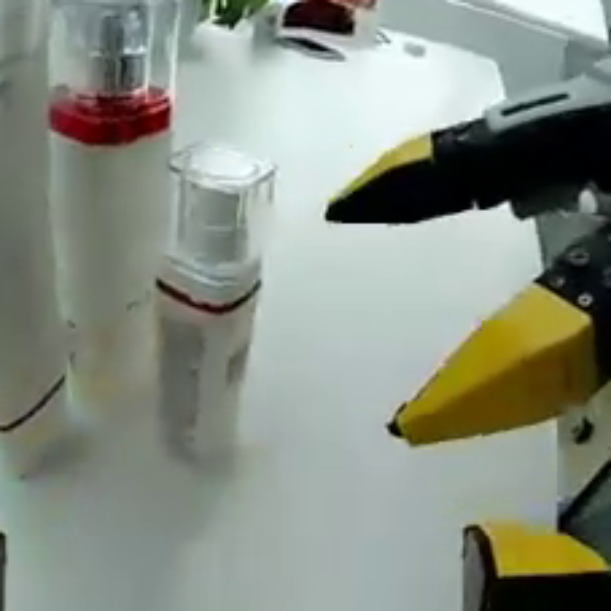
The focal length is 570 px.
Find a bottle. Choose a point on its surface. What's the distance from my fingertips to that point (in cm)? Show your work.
Where the fingertips would meet: at (225, 495), depth ≈ 12.4 cm
Bottle: at (208, 283), depth ≈ 16.9 cm
Ahead = object depth - fingertip depth = 16.9 - 12.4 = 4.5 cm
Right of the fingertips ≈ -0.6 cm
Down from the fingertips ≈ -4.8 cm
Distance = √(ahead² + right² + down²) = √(4.5² + (-0.6)² + (-4.8)²) = 6.6 cm
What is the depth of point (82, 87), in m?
0.171
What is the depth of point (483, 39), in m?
2.020
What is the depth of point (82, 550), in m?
0.181
